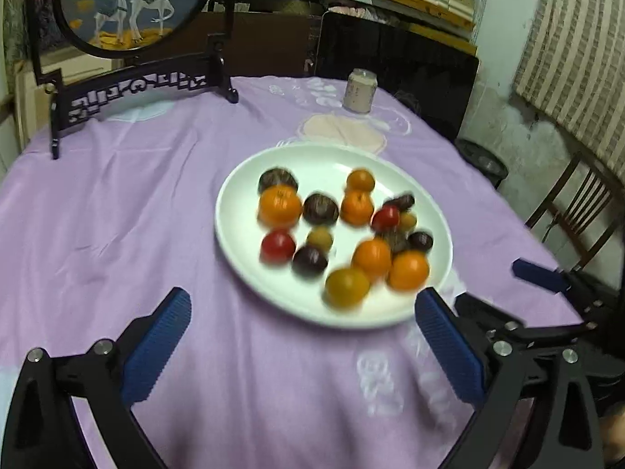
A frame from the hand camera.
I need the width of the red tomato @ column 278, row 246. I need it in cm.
3 centimeters, roughly.

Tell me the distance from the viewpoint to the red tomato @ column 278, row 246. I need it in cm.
Approximately 25 centimeters.

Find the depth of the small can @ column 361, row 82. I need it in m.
The camera is 0.54 meters from the small can @ column 361, row 82.

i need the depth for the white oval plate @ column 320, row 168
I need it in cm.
About 37 centimeters.

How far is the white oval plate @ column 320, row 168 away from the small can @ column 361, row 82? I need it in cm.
Approximately 29 centimeters.

